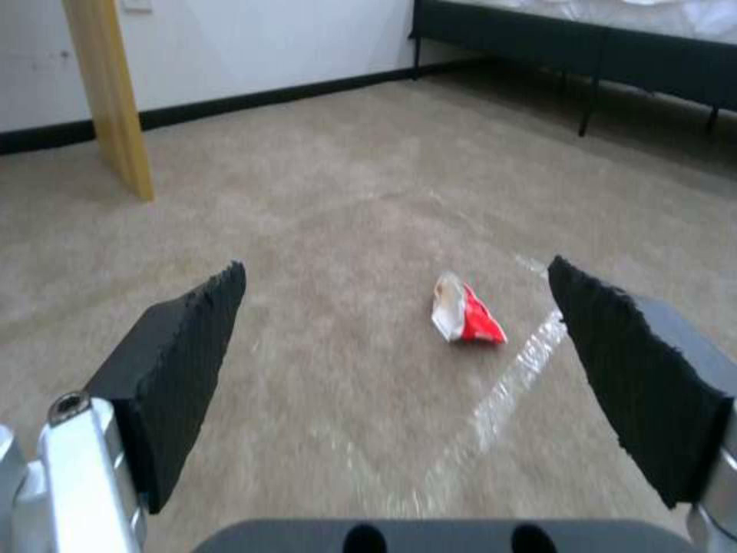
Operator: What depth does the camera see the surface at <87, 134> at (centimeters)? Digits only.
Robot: 122.4
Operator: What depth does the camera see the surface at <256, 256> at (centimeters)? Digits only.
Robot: 82.4
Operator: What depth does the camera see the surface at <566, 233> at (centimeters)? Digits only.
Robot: 99.4
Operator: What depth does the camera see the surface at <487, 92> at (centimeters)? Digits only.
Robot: 213.2
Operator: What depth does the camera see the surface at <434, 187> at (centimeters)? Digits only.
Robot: 114.3
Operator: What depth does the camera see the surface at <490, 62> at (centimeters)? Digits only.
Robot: 276.5
